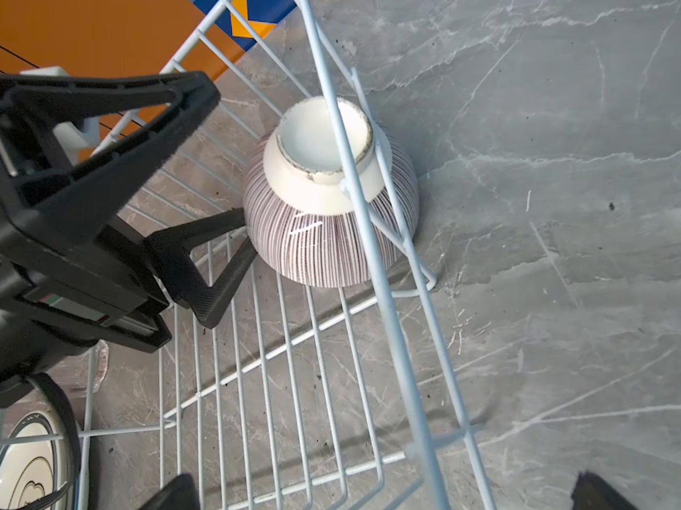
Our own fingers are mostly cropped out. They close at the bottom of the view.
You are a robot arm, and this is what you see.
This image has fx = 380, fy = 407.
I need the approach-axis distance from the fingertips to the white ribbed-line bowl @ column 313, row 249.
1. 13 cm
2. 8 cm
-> 1.
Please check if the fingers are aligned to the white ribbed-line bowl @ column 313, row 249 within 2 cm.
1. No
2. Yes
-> 1.
